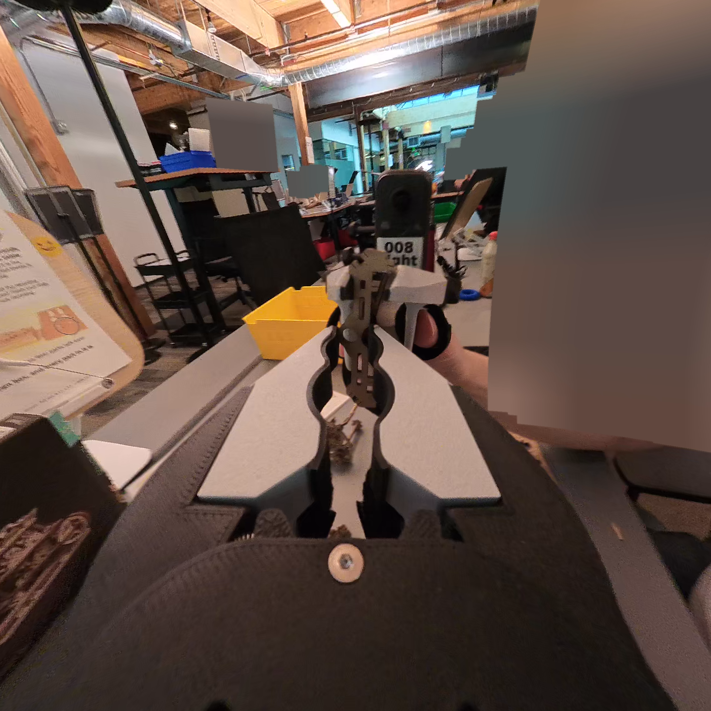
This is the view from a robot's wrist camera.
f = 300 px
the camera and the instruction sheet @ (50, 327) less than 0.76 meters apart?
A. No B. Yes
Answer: B. Yes
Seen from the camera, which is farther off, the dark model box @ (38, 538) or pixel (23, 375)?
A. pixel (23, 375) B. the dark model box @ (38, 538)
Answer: A. pixel (23, 375)
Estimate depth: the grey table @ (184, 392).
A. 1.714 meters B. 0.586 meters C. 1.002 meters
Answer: B. 0.586 meters
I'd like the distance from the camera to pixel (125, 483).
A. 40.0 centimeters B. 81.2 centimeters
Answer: A. 40.0 centimeters
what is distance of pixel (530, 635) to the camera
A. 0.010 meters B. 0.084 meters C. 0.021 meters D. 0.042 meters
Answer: D. 0.042 meters
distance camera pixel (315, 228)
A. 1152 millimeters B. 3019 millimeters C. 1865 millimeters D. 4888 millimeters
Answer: D. 4888 millimeters
